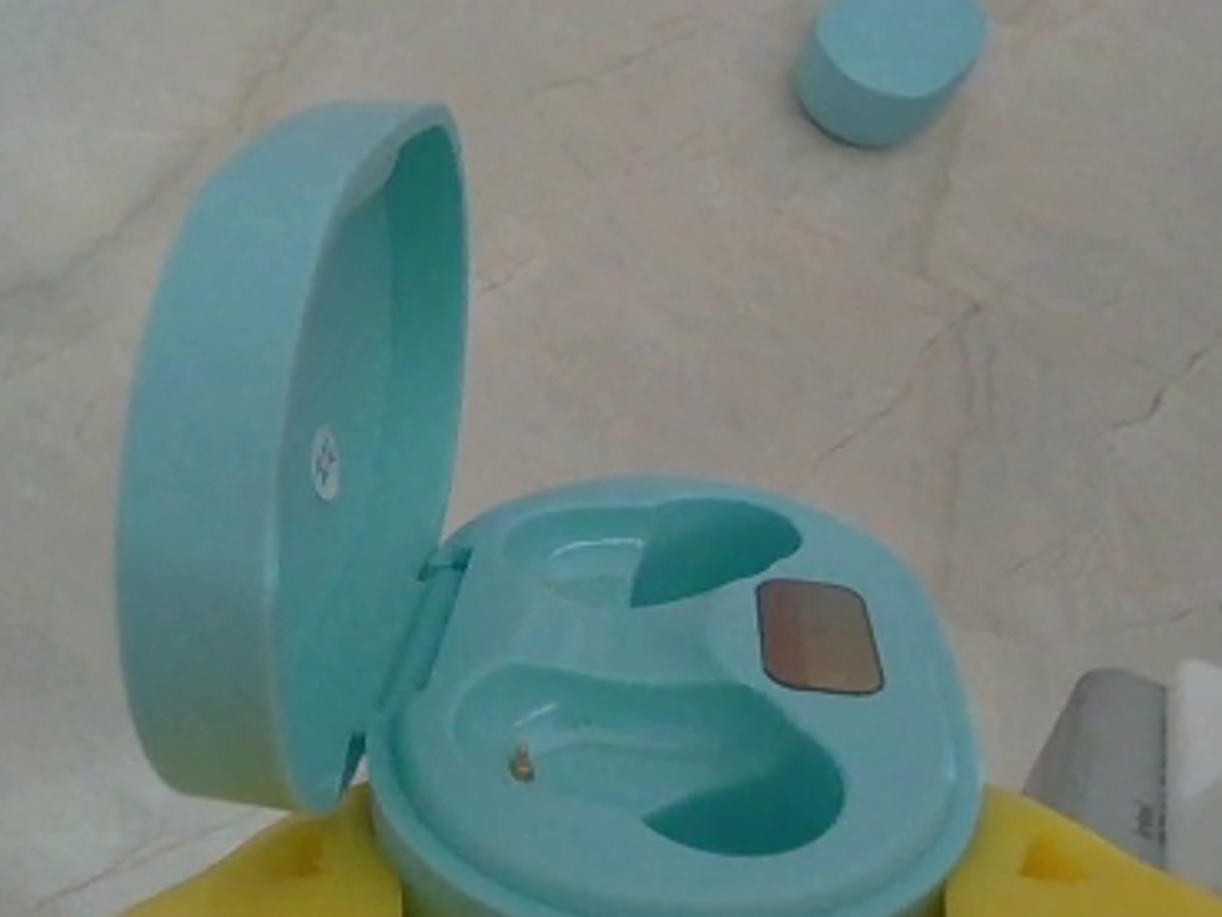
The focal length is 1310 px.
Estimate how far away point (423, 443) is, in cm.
11.2
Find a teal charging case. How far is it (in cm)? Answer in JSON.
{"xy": [655, 709], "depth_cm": 8.7}
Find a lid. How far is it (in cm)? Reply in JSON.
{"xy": [257, 393], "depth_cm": 6.2}
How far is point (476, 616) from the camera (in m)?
0.09
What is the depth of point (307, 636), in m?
0.09
